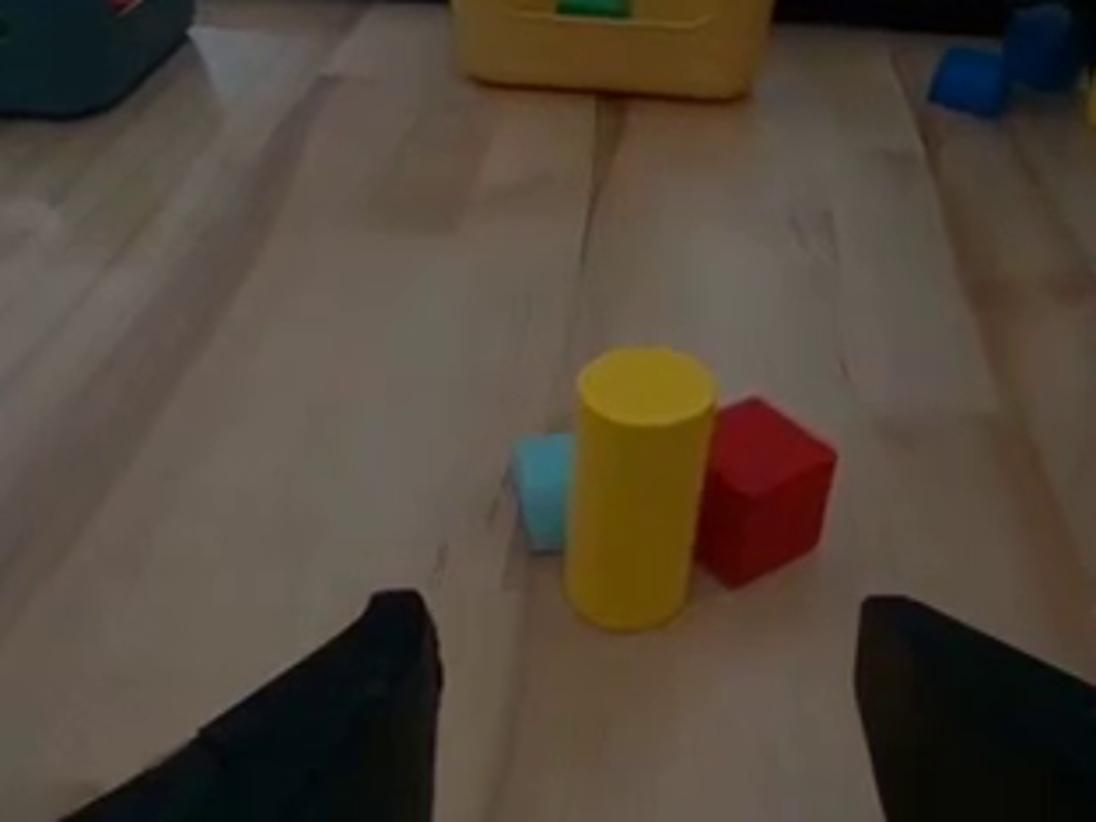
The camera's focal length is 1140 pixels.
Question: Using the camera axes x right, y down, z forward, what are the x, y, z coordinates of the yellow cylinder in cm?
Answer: 1.6, -1.4, 23.3

